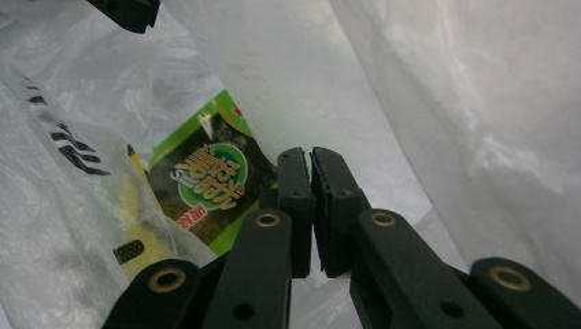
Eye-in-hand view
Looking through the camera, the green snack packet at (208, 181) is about 20.8cm away.
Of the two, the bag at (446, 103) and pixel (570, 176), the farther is the bag at (446, 103).
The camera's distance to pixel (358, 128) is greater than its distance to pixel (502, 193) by 4.0cm.
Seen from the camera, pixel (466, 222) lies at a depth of 17.7cm.
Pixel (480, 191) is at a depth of 18.5cm.
